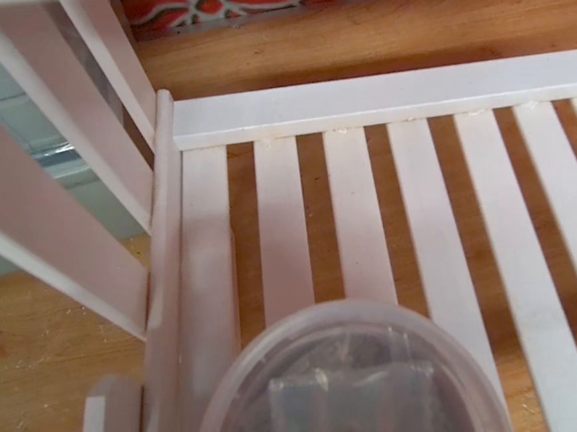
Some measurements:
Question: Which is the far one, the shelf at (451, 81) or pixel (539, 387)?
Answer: the shelf at (451, 81)

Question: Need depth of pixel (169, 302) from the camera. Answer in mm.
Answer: 167 mm

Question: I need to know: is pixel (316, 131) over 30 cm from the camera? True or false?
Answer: false

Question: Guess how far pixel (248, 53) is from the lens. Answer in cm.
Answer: 41.6 cm

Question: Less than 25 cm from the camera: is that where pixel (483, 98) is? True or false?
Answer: true

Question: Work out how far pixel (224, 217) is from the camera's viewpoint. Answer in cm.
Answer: 19.0 cm

